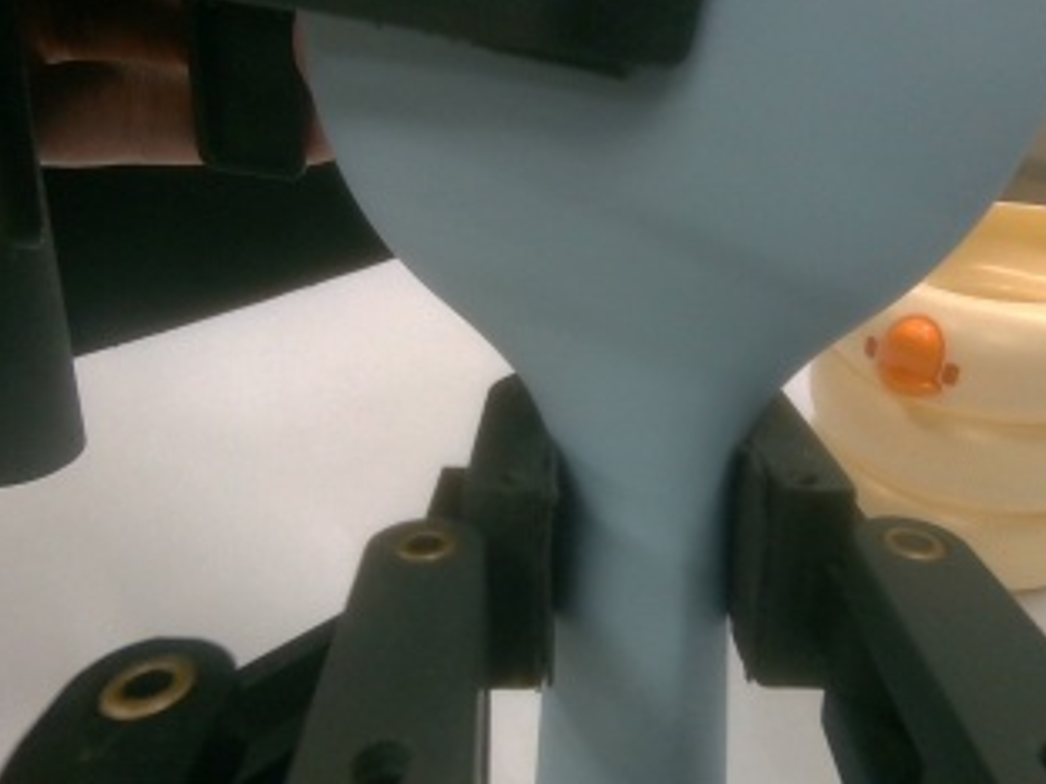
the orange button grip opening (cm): 1.7
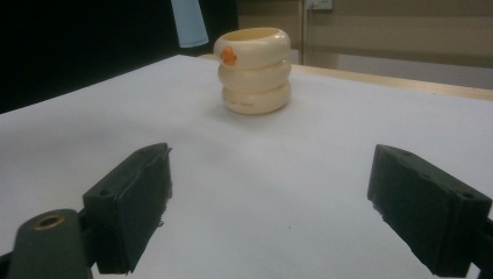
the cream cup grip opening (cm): 9.6
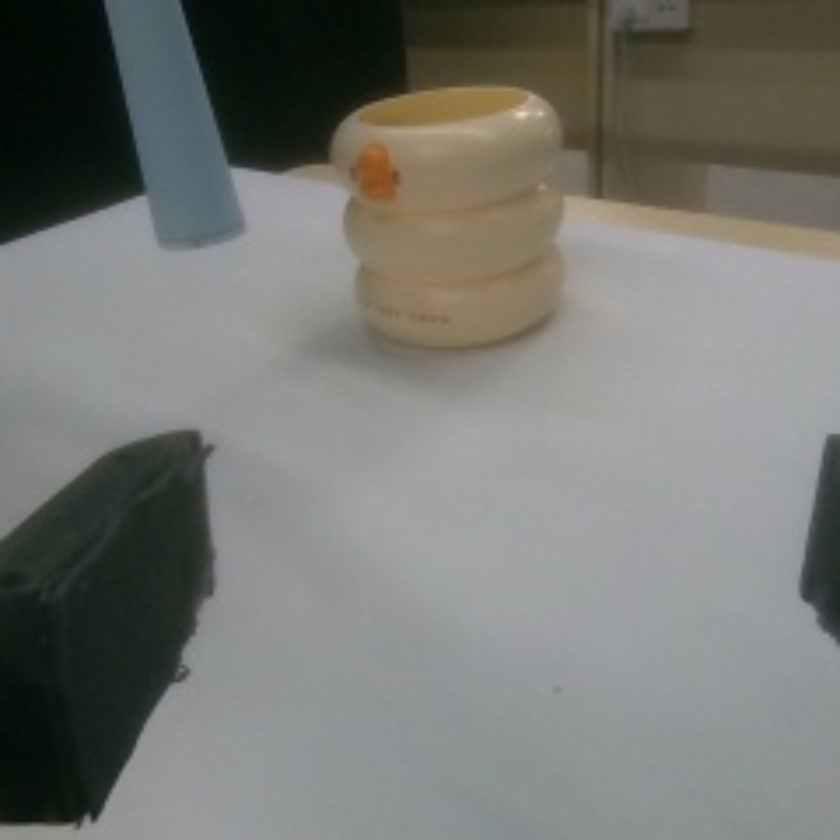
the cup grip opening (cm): 9.6
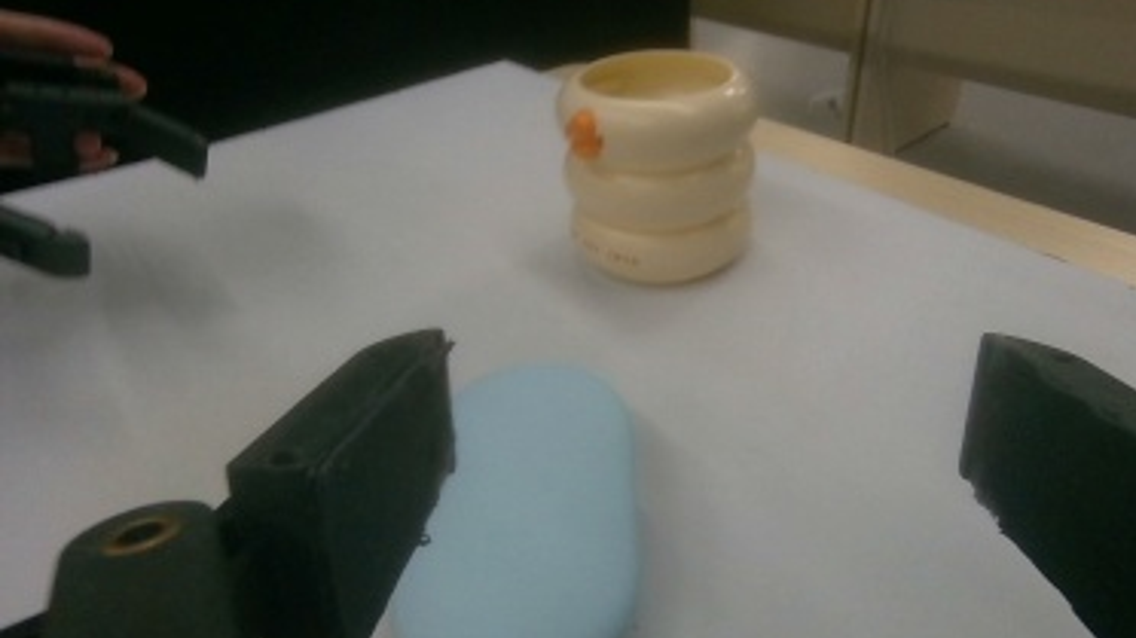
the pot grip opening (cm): 9.5
